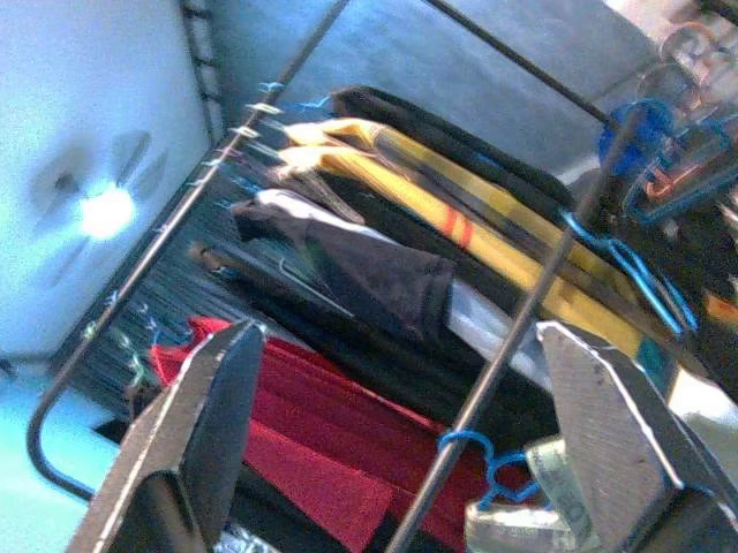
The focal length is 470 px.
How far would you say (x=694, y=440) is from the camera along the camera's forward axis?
69mm

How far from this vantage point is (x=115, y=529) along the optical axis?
0.204 ft

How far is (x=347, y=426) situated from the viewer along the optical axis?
0.684 m

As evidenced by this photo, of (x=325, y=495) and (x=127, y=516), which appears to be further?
(x=325, y=495)

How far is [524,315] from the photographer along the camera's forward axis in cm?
57.2

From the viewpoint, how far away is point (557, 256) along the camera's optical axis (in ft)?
2.008

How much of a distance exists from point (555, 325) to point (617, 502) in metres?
0.039

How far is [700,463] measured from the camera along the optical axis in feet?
0.210

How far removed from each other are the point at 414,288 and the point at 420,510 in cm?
27.1

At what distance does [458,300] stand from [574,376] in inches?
20.01

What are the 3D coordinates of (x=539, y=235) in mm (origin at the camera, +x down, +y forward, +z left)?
(-54, 644, -231)

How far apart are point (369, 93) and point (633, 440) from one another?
821 millimetres

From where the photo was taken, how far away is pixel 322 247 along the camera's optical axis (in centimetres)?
65.7

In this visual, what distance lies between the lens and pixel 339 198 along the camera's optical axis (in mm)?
695

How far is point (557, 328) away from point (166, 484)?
0.272 feet

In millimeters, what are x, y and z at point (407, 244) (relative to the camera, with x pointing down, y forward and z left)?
(-41, 639, -49)

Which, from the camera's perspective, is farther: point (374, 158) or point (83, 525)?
point (374, 158)

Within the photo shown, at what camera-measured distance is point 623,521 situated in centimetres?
7.6

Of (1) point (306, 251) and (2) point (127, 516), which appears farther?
(1) point (306, 251)

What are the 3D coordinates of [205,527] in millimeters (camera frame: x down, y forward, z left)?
(41, 76, 27)

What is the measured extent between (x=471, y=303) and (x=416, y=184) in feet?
0.663
